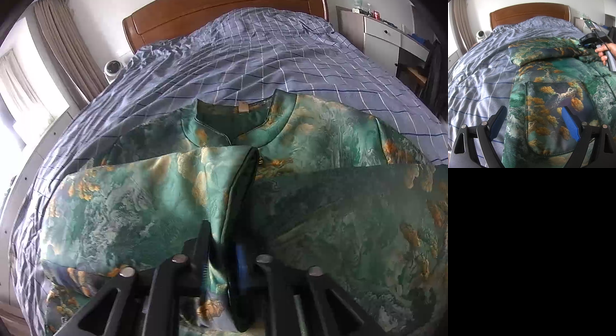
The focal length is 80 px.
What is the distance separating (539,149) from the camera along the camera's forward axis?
0.281 feet

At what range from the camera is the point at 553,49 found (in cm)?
25.7

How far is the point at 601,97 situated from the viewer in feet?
0.434

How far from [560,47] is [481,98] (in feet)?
1.049

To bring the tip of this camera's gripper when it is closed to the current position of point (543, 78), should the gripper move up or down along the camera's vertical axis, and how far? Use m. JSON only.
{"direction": "up", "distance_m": 0.051}

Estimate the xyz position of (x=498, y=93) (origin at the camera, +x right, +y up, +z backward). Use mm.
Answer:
(-89, -25, -197)

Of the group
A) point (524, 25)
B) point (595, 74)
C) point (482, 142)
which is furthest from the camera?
point (524, 25)

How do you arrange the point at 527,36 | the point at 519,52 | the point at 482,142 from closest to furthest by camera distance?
the point at 482,142 < the point at 519,52 < the point at 527,36

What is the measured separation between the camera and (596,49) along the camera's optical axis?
198mm

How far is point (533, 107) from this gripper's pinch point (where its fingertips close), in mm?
3

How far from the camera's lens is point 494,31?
108.6cm

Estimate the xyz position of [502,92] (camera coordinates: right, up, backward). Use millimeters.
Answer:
(-77, -23, -199)

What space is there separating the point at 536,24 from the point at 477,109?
1.453 meters

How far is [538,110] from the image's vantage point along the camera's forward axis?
128mm

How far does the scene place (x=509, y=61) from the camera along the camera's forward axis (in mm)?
298

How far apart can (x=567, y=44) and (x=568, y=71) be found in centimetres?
18.4

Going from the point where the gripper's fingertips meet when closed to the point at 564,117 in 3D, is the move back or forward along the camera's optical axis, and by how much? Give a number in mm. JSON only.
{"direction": "back", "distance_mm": 33}

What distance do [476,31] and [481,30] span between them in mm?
170

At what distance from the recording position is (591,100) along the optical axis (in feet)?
0.433

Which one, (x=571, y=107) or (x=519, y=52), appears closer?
(x=571, y=107)

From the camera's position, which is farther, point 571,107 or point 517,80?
point 517,80

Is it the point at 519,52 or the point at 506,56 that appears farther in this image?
the point at 506,56

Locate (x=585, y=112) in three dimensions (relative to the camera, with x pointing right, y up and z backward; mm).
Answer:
(99, -53, -117)

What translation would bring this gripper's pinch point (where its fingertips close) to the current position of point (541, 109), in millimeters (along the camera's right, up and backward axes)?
(13, -5, -1)

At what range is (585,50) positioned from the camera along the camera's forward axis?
26.8cm

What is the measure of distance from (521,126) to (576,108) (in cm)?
10.1

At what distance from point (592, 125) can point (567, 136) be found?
0.053 meters
